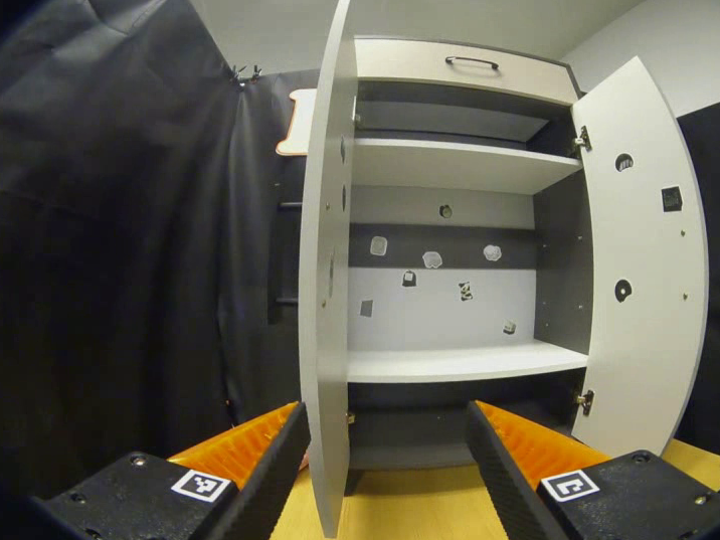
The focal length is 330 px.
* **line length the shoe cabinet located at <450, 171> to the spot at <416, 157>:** 11.0 centimetres.
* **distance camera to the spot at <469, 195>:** 76.1 centimetres.
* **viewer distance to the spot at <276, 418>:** 13.5 centimetres.
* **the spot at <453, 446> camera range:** 54.6 centimetres.
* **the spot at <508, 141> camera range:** 74.2 centimetres.
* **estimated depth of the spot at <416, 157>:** 55.8 centimetres.
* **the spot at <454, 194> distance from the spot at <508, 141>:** 24.6 centimetres.
